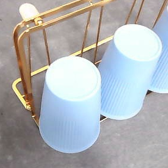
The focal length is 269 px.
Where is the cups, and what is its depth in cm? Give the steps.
Pixel: (69, 111)
Edges: (41, 101), (100, 108)
Size in the image = sqrt((100 - 41)**2 + (108 - 101)**2) = 59 px
True size ~ 6.0 cm
Depth = focal length * true size / size in the image = 269 * 6.0 / 59 = 27.4 cm
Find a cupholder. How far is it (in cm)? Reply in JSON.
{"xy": [25, 63], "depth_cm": 30.5}
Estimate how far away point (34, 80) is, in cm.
44.2
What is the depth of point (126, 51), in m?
0.275
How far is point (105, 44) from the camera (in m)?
0.492
